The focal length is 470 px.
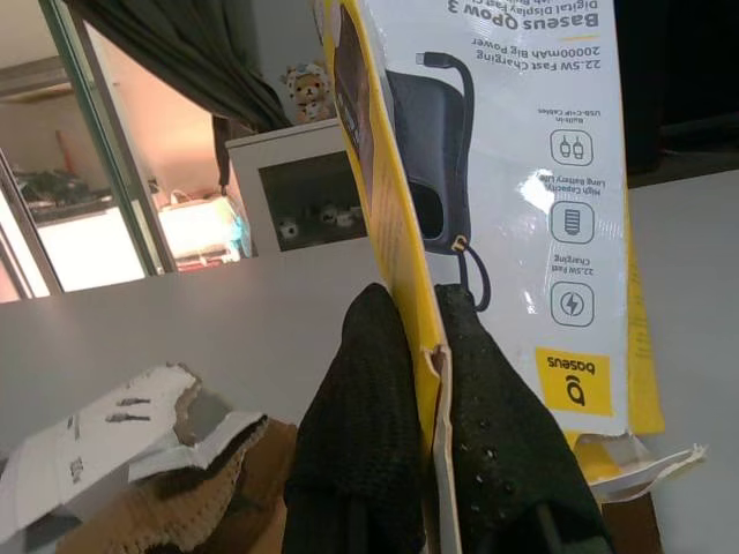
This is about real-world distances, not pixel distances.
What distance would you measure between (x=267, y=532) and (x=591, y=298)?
19.8 centimetres

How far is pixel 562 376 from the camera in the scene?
113 millimetres

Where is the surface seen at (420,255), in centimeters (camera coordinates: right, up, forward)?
(1.0, 0.4, 8.9)

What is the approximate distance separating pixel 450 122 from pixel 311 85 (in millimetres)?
1233

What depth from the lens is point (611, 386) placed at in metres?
0.11

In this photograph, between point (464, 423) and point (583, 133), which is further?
point (583, 133)

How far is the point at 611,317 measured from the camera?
116mm

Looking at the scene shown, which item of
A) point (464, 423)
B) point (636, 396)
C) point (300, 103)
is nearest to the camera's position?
point (464, 423)

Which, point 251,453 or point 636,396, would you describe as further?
point 251,453

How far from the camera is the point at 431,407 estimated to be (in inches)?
2.65

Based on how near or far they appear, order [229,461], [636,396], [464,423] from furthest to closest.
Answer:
[229,461], [636,396], [464,423]

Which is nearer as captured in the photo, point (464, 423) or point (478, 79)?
point (464, 423)

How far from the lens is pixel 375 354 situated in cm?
7.3

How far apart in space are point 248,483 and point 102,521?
0.08m

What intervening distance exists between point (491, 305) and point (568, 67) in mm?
73

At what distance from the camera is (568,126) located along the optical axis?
129 millimetres

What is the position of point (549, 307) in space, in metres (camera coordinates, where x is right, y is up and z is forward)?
(0.045, -0.008, 0.119)

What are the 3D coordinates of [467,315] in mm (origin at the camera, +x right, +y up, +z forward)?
(18, -7, 87)

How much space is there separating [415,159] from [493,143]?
0.078 ft

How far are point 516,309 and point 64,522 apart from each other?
0.29 m

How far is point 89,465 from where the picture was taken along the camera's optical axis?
27.8cm

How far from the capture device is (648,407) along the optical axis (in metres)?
0.11

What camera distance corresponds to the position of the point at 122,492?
0.880 feet
